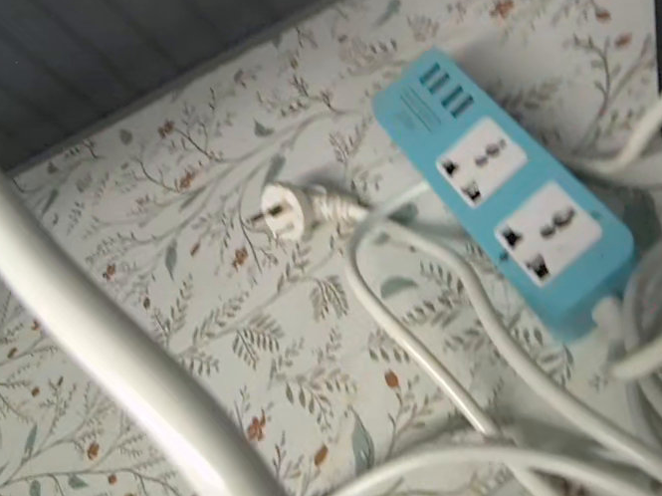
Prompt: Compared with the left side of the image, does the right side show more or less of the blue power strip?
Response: more

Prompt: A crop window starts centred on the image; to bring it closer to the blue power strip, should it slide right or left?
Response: right

